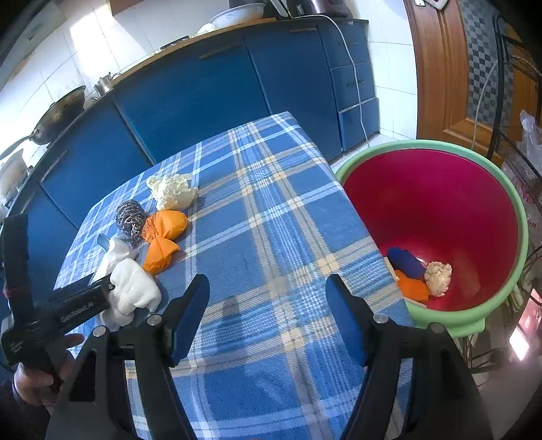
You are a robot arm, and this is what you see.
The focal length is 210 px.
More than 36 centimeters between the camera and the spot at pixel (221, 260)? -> No.
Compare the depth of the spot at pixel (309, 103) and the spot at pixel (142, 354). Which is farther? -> spot at pixel (309, 103)
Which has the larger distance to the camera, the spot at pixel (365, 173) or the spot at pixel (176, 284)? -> spot at pixel (365, 173)
